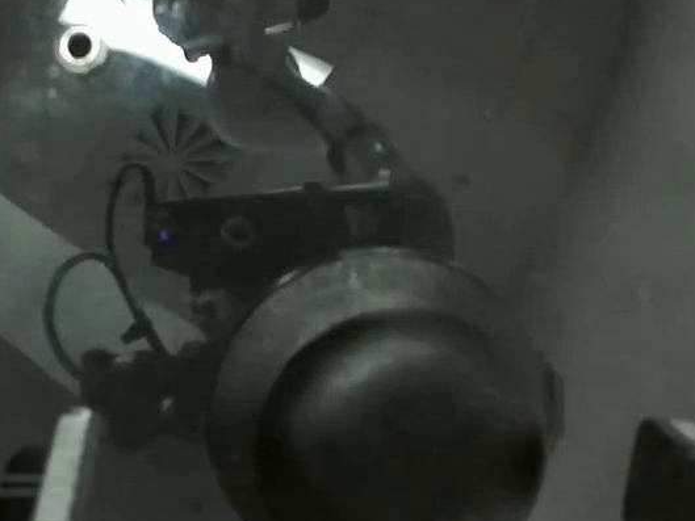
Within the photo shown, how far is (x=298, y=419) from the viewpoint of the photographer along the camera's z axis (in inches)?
5.96

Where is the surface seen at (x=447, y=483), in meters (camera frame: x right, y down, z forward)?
(0.015, 0.035, 0.153)

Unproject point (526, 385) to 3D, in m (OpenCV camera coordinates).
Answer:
(0.027, 0.020, 0.157)

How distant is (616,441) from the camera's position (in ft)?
0.674

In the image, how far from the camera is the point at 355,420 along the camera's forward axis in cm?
15.1

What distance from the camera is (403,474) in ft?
0.498

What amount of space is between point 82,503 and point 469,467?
62mm

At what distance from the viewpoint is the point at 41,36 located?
17.8 cm

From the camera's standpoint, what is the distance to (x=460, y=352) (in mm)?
155

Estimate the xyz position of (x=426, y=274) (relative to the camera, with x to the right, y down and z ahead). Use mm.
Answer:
(12, 3, 163)

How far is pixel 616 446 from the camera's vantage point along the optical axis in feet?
0.674

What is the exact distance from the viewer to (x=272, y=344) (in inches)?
6.21

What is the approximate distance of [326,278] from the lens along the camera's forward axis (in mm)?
162
